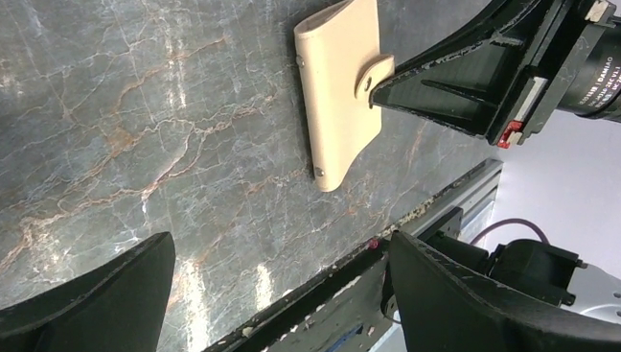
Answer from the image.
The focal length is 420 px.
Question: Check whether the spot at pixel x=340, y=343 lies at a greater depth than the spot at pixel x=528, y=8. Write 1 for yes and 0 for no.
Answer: 1

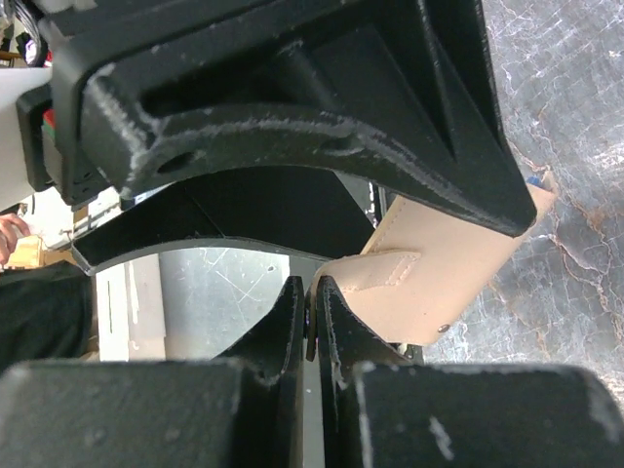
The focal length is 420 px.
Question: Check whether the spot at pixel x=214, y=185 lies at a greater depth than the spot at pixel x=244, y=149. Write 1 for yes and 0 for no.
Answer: 1

